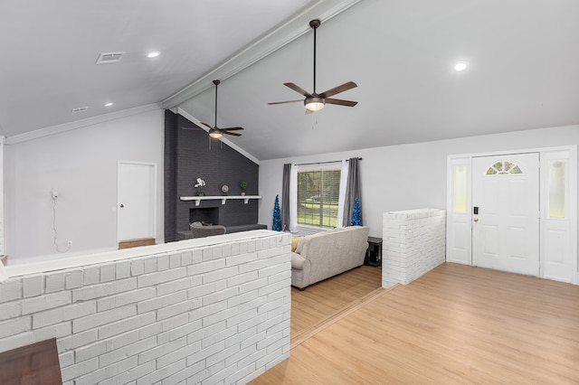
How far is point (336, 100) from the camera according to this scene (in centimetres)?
340

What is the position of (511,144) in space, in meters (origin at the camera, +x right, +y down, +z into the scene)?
(3.71, -0.81, 4.60)

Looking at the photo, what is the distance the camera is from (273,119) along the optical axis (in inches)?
244

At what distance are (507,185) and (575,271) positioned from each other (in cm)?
152

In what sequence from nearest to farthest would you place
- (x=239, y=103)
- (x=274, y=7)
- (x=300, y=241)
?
(x=274, y=7) < (x=300, y=241) < (x=239, y=103)

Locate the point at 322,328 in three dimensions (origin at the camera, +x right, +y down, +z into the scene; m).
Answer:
(0.33, 1.35, 2.73)

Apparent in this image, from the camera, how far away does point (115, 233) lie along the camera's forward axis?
20.8ft

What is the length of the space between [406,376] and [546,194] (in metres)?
4.13

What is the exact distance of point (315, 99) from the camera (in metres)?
3.22

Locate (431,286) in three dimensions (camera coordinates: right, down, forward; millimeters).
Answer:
(2052, 1357, 3990)

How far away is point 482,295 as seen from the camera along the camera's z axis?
3639 mm

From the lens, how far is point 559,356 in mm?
2332

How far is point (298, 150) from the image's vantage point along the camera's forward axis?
7445 millimetres

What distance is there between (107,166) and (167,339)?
5.93m

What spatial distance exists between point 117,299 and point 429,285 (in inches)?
158

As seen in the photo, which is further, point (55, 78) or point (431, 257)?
point (431, 257)

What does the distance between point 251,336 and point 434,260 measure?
13.5ft

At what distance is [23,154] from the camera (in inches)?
206

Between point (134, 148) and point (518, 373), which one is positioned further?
point (134, 148)

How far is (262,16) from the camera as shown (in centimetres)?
306

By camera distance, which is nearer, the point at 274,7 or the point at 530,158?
the point at 274,7

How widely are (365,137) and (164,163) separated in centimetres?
503

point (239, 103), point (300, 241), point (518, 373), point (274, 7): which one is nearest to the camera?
point (518, 373)
